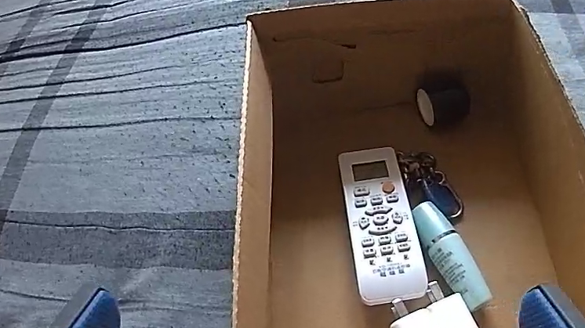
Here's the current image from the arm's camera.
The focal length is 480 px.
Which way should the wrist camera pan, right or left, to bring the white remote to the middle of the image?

Right.

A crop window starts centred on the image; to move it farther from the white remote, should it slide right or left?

Left.

